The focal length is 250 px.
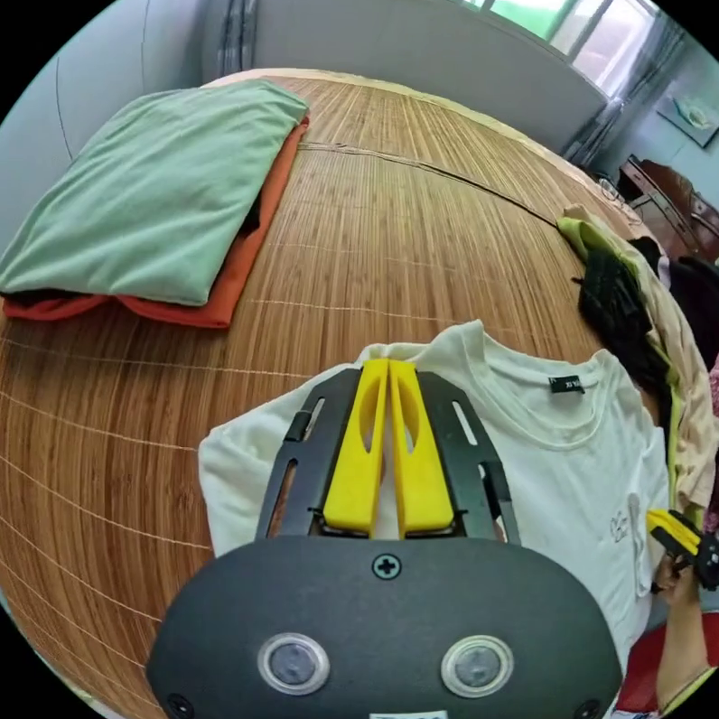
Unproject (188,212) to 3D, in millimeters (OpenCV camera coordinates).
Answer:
(-145, -121, 167)

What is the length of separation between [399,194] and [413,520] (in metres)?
0.35

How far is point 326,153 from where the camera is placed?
0.31 m

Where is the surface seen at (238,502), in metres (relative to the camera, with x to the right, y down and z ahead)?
(-0.081, 0.090, 0.140)

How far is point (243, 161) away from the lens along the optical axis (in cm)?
19.7

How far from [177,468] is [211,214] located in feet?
0.63

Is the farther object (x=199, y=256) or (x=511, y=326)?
(x=511, y=326)

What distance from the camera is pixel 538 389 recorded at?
211 millimetres

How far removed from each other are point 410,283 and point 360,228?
0.08 m

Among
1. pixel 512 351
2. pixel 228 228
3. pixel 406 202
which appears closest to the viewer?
pixel 228 228

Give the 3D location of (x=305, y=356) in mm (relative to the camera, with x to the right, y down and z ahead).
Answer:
(-40, -3, 190)

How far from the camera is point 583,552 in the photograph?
0.483 ft

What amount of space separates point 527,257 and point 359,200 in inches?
9.73

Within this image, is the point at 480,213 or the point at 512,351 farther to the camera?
the point at 480,213

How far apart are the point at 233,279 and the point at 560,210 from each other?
2.281 ft

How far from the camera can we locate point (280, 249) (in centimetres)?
22.4

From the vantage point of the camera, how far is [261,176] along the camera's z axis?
208mm

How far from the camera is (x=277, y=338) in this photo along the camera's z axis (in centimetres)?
19.1

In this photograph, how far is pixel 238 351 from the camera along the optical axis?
18.2 centimetres

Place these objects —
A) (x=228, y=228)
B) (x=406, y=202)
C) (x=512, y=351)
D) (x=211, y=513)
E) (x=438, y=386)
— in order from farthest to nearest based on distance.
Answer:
(x=406, y=202) → (x=512, y=351) → (x=228, y=228) → (x=211, y=513) → (x=438, y=386)

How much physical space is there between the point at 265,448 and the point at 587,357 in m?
0.38

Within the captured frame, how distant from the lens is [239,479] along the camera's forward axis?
14.4 cm
